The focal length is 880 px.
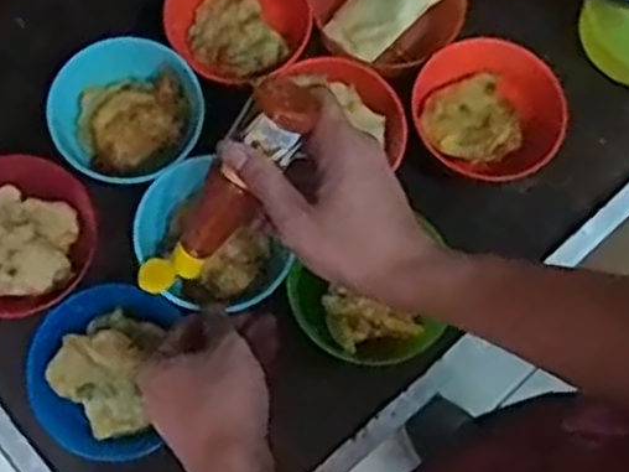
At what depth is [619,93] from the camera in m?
0.727

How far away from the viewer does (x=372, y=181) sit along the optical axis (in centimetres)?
52.4

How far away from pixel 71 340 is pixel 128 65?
212 mm

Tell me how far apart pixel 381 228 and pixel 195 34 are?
0.891ft

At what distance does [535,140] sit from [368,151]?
8.18 inches

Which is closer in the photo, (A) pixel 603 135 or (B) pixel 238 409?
(B) pixel 238 409

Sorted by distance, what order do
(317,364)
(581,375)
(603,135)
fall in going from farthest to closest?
(603,135), (317,364), (581,375)

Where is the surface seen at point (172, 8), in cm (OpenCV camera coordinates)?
(-11.4, -18.3, 69.3)

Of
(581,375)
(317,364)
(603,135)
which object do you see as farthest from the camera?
(603,135)

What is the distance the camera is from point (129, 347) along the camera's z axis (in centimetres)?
60.7

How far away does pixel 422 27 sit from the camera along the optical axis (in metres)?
0.733

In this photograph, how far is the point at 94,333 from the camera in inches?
24.32

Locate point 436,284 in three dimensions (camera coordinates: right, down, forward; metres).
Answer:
(0.067, 0.027, 0.498)

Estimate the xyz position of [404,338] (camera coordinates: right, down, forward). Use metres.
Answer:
(0.063, 0.073, 0.641)

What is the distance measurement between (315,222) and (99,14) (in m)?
0.332

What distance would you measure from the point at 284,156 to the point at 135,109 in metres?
0.173

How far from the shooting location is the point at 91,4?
2.382ft

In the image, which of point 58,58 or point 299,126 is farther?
point 58,58

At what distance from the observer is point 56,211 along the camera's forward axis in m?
0.642

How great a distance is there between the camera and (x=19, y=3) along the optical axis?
2.300ft

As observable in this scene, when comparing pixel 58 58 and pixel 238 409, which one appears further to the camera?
pixel 58 58

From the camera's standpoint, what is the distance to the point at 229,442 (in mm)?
472

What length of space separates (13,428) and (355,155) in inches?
12.44
